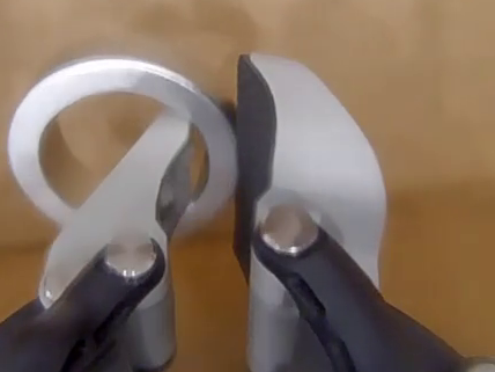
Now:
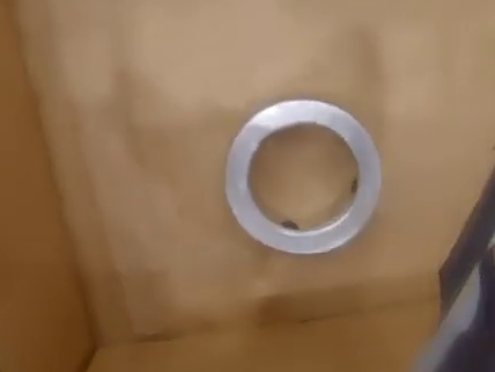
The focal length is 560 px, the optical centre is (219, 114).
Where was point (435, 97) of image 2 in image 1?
[374, 12]
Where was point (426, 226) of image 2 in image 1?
hidden
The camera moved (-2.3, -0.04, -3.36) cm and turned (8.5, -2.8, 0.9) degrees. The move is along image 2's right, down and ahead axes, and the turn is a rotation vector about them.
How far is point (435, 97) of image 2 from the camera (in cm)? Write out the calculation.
Match in image 1: (374, 12)
Lens distortion: small
With the camera's turn undone = (374, 12) rotated by (-8.5, 2.8, -0.9) degrees = (400, 93)
Disparity in x = 400 - 435 = -35 px
Pixels from centre = 400 - 219 = 181 px
Depth = (focal length · move right - pixels from centre · move ahead) / disparity = (560 · (-2.3) - 181 · (-3.36)) / (-35) = (-1288 - (-608.16)) / (-35) = -679.84 / (-35) = 19.4 cm
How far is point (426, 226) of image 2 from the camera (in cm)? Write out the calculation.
Match in image 1: hidden, so can't triangulate
Depth ≈ 19.1 cm
